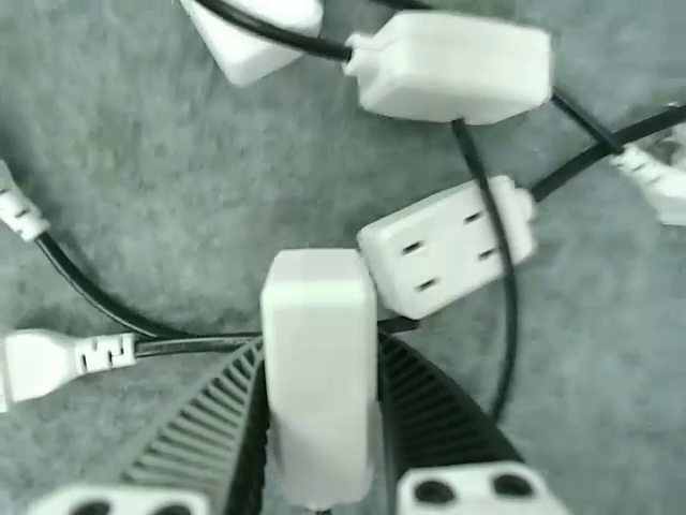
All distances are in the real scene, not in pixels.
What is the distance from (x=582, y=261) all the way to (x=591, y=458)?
72 millimetres

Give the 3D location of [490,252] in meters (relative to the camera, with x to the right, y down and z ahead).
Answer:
(0.045, 0.000, 0.141)

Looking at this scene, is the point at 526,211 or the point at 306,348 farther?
the point at 526,211

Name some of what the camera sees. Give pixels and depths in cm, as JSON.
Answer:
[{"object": "white plug block", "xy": [318, 408], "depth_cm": 10.2}, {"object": "white outlet socket", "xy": [444, 247], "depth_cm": 13.8}]

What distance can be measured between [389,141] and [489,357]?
0.255 feet

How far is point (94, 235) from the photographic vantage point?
0.464 ft

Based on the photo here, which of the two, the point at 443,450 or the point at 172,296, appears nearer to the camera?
the point at 443,450

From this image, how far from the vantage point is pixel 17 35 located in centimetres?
12.6

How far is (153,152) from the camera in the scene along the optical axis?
5.39 inches

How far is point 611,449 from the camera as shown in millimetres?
165

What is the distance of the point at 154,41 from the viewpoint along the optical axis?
127 millimetres

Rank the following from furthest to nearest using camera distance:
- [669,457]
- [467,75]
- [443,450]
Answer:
[669,457], [467,75], [443,450]

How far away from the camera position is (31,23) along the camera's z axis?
4.89 inches

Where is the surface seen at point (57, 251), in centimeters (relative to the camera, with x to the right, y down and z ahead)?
(-7.8, -0.1, 13.9)

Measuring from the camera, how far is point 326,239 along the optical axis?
14.6cm

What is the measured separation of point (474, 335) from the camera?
158 mm

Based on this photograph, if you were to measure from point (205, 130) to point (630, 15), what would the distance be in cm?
11.5

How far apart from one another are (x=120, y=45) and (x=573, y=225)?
0.134 m
